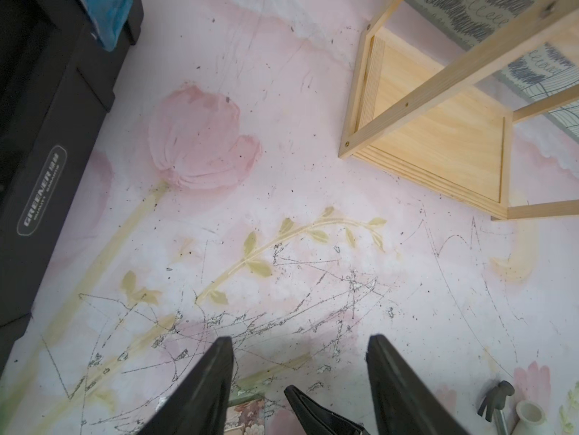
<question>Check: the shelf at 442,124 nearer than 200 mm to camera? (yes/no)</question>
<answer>No</answer>
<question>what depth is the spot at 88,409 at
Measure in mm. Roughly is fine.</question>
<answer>216</answer>
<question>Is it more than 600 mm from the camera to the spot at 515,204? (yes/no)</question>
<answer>No</answer>
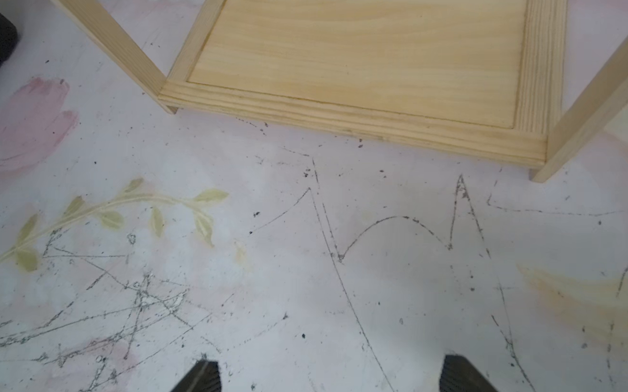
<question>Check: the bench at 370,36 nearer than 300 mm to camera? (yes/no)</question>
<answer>Yes</answer>
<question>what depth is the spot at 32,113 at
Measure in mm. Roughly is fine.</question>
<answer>340</answer>
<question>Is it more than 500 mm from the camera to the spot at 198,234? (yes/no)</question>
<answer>No</answer>
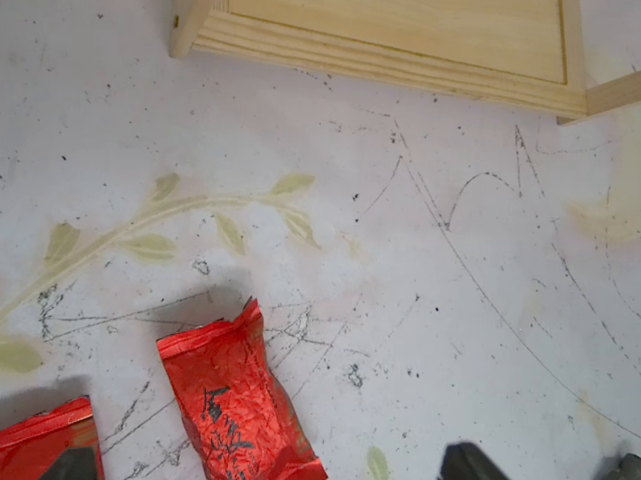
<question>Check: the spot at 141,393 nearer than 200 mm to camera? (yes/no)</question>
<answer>No</answer>
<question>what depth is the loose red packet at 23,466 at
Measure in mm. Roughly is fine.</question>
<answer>203</answer>
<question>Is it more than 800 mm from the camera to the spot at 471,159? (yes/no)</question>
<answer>No</answer>
